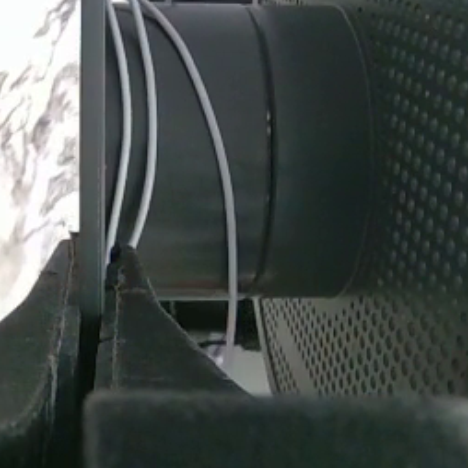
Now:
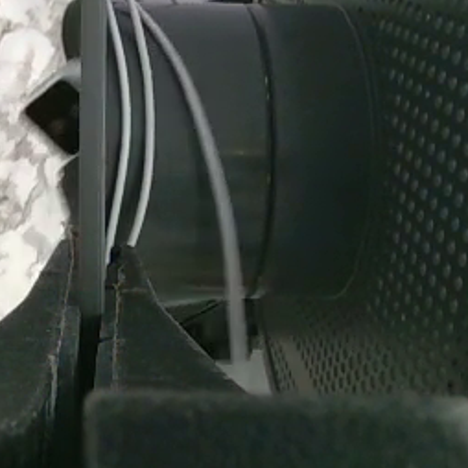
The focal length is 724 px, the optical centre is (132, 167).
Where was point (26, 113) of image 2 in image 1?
hidden
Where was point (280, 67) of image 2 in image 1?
moved
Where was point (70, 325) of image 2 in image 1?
on the gripper
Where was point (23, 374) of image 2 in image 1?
on the gripper
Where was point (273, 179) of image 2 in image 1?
moved
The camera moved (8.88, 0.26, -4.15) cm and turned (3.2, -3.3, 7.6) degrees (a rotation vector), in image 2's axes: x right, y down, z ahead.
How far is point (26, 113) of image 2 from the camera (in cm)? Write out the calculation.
Match in image 1: hidden, so can't triangulate
Depth by eye ≈ 41.3 cm
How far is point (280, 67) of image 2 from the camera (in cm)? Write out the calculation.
Match in image 1: it moved, so can't triangulate
Depth by eye ≈ 16.3 cm
